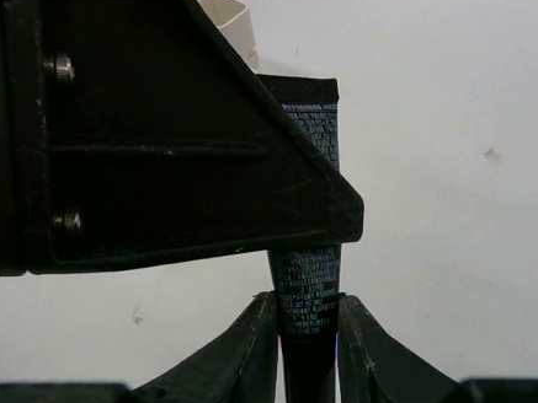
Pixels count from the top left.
How far apart are the jaw tips and the black printed tube at pixel (304, 273)?
(1) 0.012 m (2) 0.007 m (3) 0.004 m (4) 0.023 m
(4)
